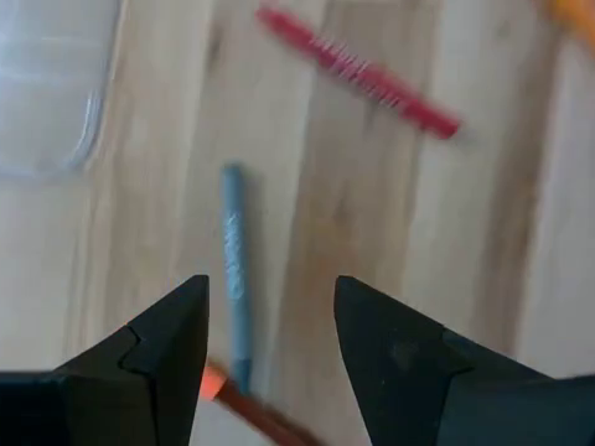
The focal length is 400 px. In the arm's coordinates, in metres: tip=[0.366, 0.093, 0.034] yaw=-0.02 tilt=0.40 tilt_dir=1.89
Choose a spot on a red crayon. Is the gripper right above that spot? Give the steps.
Red crayon: pixel (357, 69)
Where the gripper would land: (286, 279)
Error right in the image ≈ 0.027 m
Error up in the image ≈ 0.080 m
Image right, in the arm's axes = (cos(yaw), sin(yaw)) = (cos(-0.02), sin(-0.02)) = (1.000, -0.020)
Image up, in the arm's axes = (-sin(yaw), cos(yaw)) = (0.020, 1.000)
Move = error right × image right + error up × image up = 0.027 × (1.000, -0.020) + 0.080 × (0.020, 1.000) = (0.029, 0.079) m
Goal = tip + move = (0.366, 0.093) + (0.029, 0.079) = (0.395, 0.172) m
Length of the move = √(0.029² + 0.079²) = 0.084 m
Lined up (within 0.02 m)? 0.084 ≥ 0.02, so no
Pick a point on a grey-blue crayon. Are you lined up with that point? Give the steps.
Grey-blue crayon: pixel (236, 275)
Where the gripper would land: (286, 279)
Error right in the image ≈ -0.019 m
Error up in the image ≈ 0.002 m
Image right, in the arm's axes = (cos(yaw), sin(yaw)) = (cos(-0.02), sin(-0.02)) = (1.000, -0.020)
Image up, in the arm's axes = (-sin(yaw), cos(yaw)) = (0.020, 1.000)
Move = error right × image right + error up × image up = -0.019 × (1.000, -0.020) + 0.002 × (0.020, 1.000) = (-0.019, 0.002) m
Goal = tip + move = (0.366, 0.093) + (-0.019, 0.002) = (0.347, 0.095) m
Length of the move = √((-0.019)² + 0.002²) = 0.019 m
Lined up (within 0.02 m)? 0.019 < 0.02, so yes
